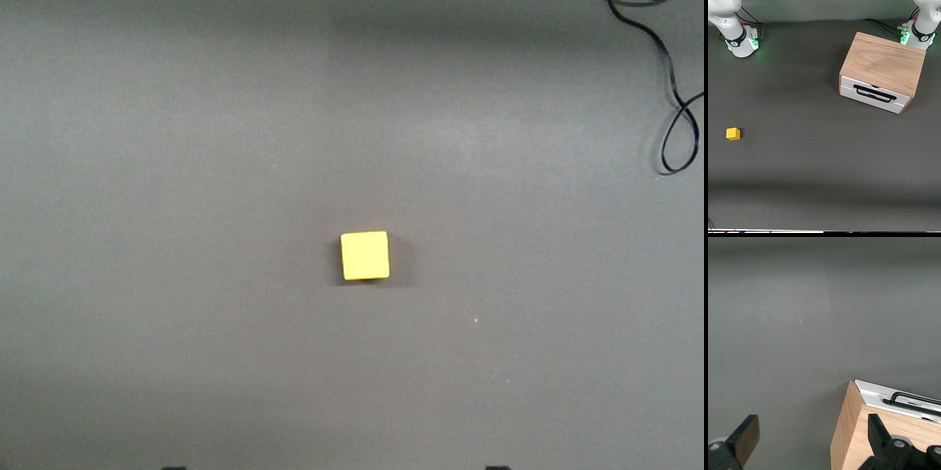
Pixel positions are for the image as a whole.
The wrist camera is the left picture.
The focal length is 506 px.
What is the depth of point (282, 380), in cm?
62.7
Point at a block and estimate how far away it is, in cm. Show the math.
Location: (363, 257)
Endpoints: (363, 232), (366, 281)
Apparent size = sqrt((366 - 363)^2 + (281 - 232)^2) = 49 px
True size: about 5.2 cm
Depth = focal length * true size / apparent size = 506 * 5.2 / 49 = 53.7 cm
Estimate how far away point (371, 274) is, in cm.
55.1
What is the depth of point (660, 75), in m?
0.554
